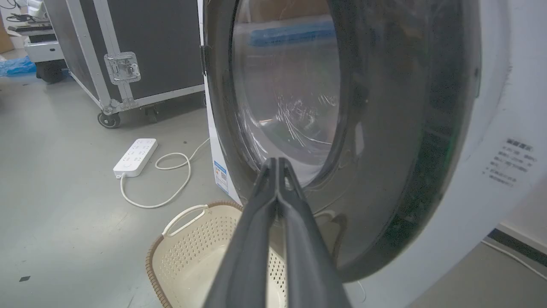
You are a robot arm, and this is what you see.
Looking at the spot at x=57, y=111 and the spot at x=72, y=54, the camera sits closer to the spot at x=72, y=54.
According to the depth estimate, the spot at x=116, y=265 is 54.0 centimetres from the camera.
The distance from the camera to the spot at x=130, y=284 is 50.4 centimetres.
